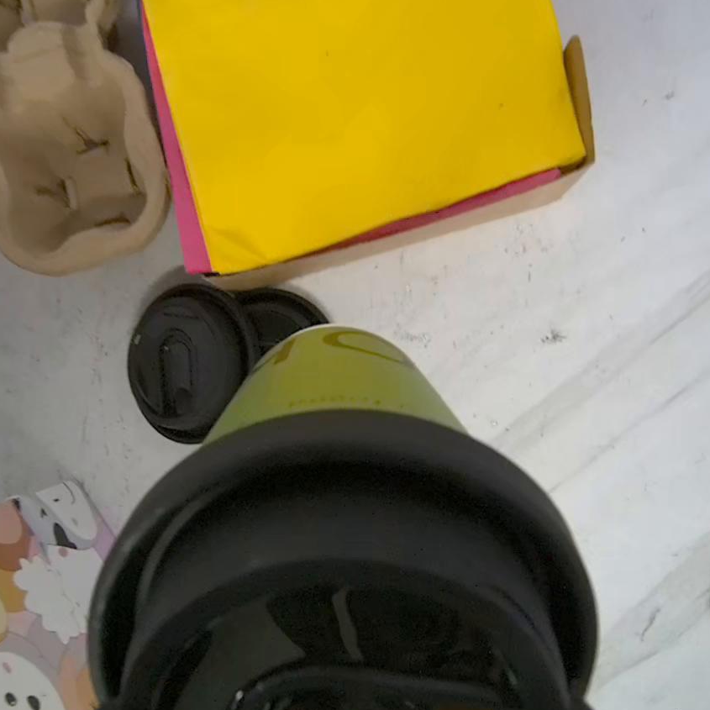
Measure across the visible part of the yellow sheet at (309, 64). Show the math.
True size: about 20.1 cm
Edge pixels: (168, 96), (552, 11)
Apparent size = sqrt((552 - 168)^2 + (96 - 11)^2) = 393 px
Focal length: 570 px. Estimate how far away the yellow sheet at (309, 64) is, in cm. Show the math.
Depth = focal length * true size / apparent size = 570 * 20.1 / 393 = 29.2 cm
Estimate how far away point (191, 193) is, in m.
0.30
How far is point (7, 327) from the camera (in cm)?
36.9
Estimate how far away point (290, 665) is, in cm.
7.8
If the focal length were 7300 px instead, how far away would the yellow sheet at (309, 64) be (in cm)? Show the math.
Depth = focal length * true size / apparent size = 7300 * 20.1 / 393 = 373.4 cm
